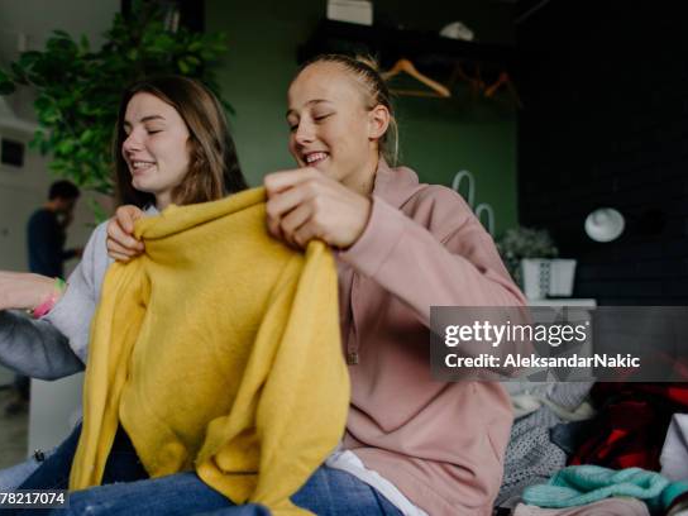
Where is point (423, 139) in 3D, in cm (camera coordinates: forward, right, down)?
(360, 49, -73)

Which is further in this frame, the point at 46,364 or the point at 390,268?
the point at 46,364

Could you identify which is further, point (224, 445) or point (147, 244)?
point (147, 244)

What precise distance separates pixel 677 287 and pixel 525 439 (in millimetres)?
1229

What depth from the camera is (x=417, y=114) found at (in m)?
3.60

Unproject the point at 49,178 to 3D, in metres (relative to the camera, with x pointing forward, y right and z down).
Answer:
(6.00, -2.96, -0.80)

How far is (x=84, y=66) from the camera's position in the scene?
264 cm

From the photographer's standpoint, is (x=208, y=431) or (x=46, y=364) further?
(x=46, y=364)

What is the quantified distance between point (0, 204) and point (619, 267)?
4.93 meters

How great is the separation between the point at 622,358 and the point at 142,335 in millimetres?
2015

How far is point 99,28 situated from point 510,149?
2751 mm

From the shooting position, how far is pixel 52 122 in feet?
8.70

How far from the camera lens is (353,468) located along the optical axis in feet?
2.49

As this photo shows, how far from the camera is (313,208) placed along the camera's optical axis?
649 mm

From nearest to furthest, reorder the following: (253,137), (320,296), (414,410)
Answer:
(320,296), (414,410), (253,137)

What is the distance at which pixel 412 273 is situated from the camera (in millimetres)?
674

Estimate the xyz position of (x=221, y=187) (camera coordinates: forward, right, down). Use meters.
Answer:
(1.31, -0.27, -0.16)

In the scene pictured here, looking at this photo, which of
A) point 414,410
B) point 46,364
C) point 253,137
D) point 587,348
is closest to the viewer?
point 414,410

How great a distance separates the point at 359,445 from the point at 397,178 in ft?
1.45

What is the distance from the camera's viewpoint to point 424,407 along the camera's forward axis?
82 cm

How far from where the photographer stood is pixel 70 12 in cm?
351

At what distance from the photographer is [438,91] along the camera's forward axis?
11.4ft

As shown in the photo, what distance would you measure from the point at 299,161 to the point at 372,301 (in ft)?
1.35
